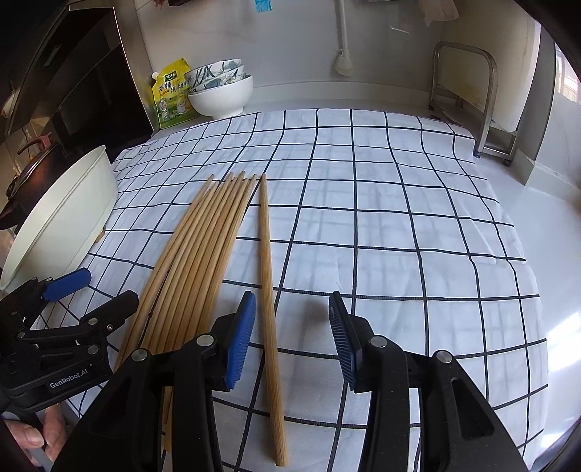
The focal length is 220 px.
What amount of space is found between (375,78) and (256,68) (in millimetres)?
254

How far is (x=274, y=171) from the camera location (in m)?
0.226

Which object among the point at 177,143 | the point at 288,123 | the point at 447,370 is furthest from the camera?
the point at 177,143

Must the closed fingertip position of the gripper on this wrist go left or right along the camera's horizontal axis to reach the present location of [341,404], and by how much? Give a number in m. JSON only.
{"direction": "right", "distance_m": 0.024}

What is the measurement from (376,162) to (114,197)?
0.341 m

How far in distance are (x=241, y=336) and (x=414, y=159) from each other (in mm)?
247

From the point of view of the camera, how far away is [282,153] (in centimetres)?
24.7

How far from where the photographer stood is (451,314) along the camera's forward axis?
0.110 metres

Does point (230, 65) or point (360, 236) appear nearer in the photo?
point (360, 236)

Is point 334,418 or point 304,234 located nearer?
point 334,418

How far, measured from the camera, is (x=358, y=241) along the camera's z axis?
15.6 cm

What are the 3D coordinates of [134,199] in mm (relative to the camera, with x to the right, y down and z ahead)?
(-214, -66, 244)

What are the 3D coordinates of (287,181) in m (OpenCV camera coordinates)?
(-0.004, -0.065, 0.211)

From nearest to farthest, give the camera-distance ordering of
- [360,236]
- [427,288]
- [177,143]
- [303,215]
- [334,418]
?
1. [334,418]
2. [427,288]
3. [360,236]
4. [303,215]
5. [177,143]

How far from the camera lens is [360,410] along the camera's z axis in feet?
0.289

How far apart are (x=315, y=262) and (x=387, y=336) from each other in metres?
0.068

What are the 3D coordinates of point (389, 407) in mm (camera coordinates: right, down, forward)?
(27, 44, 46)

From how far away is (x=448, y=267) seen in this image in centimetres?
13.0

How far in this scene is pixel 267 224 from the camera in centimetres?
17.6

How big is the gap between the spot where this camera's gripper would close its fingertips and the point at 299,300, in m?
0.008

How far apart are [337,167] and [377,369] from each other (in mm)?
197

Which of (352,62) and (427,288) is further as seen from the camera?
(352,62)

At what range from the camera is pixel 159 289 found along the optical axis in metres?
0.148

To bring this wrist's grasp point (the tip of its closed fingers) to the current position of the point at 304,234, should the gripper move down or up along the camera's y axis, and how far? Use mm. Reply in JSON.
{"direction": "up", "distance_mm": 47}

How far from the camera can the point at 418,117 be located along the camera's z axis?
0.229 meters

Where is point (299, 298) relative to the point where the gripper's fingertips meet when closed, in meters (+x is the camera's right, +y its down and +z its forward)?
(0.004, -0.005, 0.006)

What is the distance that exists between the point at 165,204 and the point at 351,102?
0.386m
